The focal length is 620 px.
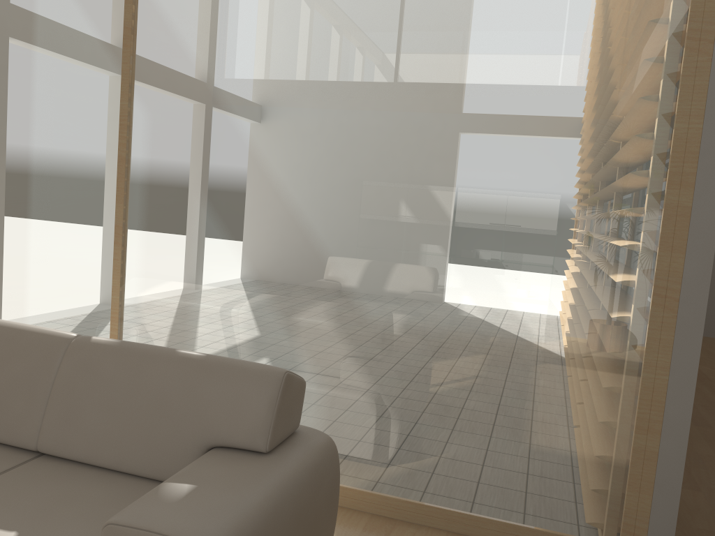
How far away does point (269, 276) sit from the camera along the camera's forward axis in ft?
9.78

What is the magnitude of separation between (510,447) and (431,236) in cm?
98

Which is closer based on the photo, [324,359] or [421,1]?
[421,1]

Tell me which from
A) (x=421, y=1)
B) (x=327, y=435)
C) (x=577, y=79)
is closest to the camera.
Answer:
(x=327, y=435)

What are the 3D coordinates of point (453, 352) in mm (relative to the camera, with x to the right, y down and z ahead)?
(425, 373, 2743)

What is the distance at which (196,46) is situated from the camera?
301 centimetres

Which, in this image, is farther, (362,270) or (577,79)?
(362,270)

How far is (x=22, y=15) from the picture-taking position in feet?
10.9

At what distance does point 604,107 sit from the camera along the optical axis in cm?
249

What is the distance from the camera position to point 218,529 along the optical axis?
1.61m

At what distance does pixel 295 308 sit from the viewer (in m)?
2.95

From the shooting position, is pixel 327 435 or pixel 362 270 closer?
pixel 327 435

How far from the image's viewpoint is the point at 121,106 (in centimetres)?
315

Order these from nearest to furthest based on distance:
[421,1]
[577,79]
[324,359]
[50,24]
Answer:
[577,79], [421,1], [324,359], [50,24]

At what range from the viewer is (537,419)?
266 centimetres

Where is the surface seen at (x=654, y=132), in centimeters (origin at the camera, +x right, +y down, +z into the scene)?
(117, -53, 245)

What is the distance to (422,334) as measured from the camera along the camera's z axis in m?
2.78

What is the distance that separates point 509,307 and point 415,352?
0.47 m

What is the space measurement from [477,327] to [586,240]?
58 cm

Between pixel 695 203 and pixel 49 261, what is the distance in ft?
10.4

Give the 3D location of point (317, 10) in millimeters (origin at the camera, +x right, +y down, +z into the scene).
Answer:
(-183, -1171, 2818)

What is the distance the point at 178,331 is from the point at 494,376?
1.58 m

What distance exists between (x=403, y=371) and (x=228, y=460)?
104cm
